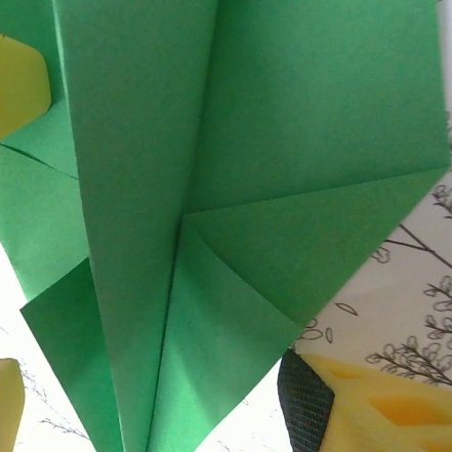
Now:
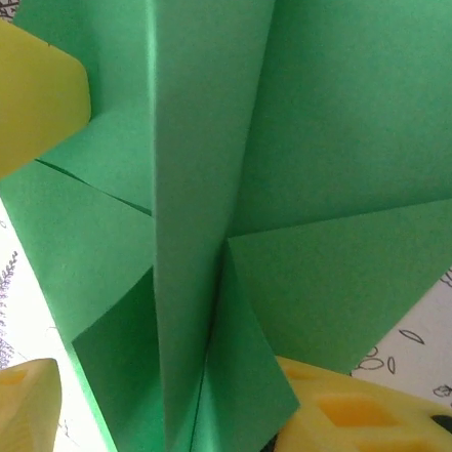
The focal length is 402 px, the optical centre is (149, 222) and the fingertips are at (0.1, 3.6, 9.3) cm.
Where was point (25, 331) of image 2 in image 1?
[6, 307]
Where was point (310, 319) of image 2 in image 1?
[258, 293]
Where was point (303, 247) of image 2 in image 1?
[250, 225]
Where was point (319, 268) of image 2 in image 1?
[261, 245]
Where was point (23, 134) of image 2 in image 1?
out of view
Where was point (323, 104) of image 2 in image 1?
[265, 90]
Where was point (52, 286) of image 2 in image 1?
[22, 262]
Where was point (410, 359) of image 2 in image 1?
[345, 329]
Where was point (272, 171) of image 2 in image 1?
[222, 153]
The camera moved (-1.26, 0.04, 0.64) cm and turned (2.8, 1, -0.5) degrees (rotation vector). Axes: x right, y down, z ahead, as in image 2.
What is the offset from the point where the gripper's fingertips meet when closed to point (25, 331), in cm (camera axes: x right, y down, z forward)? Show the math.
Match in image 1: (6, 307)
Lens distortion: small
With the camera's turn undone = (6, 307) rotated by (-2.8, -1, 0.5) degrees = (-5, 327)
Disparity in x = -5 − 25 = -30 px
Pixels from centre = -5 − 149 = -154 px
Depth = (focal length × move right − pixels from centre × move ahead) / disparity = (402 × (-1.26) − (-154) × 0.64) / (-30) = (-506.52 − (-98.56)) / (-30) = -407.96 / (-30) = 13.6 cm
Right of the camera = (x − centre x) × depth / focal length = (25 − 149) × 13.6 / 402 = -4.2 cm
Down from the camera = (y − centre y) × depth / focal length = (331 − 222) × 13.6 / 402 = 3.7 cm
Offset = (right, down, depth) − fingertips = (-4.2, 3.7, 13.6) − (0.1, 3.6, 9.3) = (-4.3, 0.1, 4.3) cm
Would the fingertips close on that exact spot? no
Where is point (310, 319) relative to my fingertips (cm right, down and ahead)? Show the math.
Match in image 1: (258, 293)
Lens distortion: small
With the camera's turn undone = (258, 293) rotated by (-2.8, -1, 0.5) degrees = (251, 314)
Disparity in x = 251 − 310 = -59 px
Pixels from centre = 251 − 149 = 102 px
Depth = (focal length × move right − pixels from centre × move ahead) / disparity = (402 × (-1.26) − 102 × 0.64) / (-59) = (-506.52 − 65.28) / (-59) = -571.8 / (-59) = 9.7 cm
Right of the camera = (x − centre x) × depth / focal length = (310 − 149) × 9.7 / 402 = 3.9 cm
Down from the camera = (y − centre y) × depth / focal length = (319 − 222) × 9.7 / 402 = 2.3 cm
Offset = (right, down, depth) − fingertips = (3.9, 2.3, 9.7) − (0.1, 3.6, 9.3) = (3.8, -1.3, 0.4) cm
Would the fingertips close on that exact spot? maybe
